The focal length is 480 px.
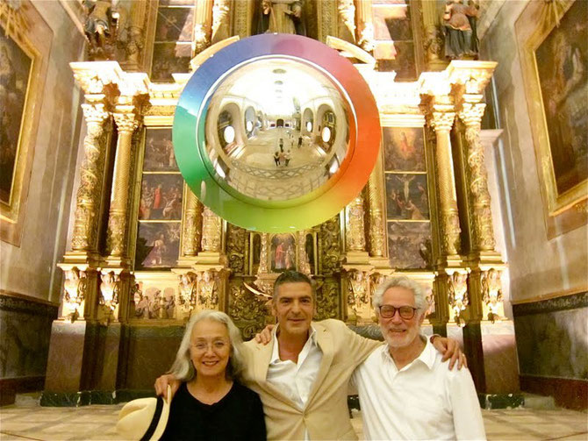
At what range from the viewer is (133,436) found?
2178 millimetres

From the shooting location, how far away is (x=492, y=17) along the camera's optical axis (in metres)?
10.4

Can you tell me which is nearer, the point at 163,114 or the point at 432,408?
the point at 432,408

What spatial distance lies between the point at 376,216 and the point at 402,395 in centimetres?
638

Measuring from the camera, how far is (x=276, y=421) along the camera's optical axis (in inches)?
92.5

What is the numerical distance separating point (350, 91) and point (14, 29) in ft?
27.2

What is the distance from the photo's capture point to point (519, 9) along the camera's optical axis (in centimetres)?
922

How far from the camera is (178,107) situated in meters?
1.84

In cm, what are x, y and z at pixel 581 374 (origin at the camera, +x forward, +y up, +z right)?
(681, -220, 410)

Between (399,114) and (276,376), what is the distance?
7.57 meters

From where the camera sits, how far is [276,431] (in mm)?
2334

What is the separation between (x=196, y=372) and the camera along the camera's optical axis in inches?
95.3

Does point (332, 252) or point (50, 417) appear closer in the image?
point (50, 417)

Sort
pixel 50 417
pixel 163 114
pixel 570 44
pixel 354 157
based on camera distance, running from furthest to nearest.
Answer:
pixel 163 114, pixel 570 44, pixel 50 417, pixel 354 157

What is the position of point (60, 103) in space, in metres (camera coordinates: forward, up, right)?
(9.45, 2.31, -4.61)

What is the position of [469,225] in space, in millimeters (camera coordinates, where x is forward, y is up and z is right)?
(8406, -93, 3098)

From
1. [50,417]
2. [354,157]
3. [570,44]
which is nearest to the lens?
[354,157]

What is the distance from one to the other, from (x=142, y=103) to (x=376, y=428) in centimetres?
844

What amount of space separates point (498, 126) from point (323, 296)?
5276 mm

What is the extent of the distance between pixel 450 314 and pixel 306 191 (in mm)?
6735

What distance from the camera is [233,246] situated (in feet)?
28.9

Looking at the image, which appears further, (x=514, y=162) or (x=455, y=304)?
(x=514, y=162)

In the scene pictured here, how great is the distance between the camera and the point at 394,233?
8.66 meters
